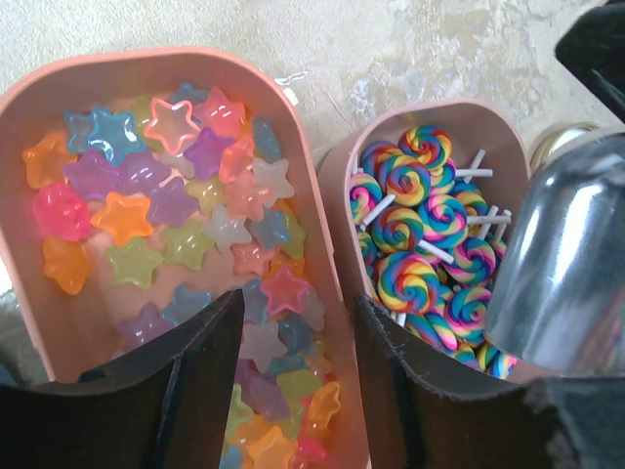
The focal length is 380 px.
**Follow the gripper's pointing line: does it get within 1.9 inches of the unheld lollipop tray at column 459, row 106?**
no

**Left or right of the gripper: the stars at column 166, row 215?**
left

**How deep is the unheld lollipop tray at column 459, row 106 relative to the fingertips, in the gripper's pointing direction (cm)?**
7.4 centimeters

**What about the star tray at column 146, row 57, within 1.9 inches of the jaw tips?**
no

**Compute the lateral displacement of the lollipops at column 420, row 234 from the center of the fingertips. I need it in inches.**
right by 2.1 inches

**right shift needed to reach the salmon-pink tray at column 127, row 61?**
no

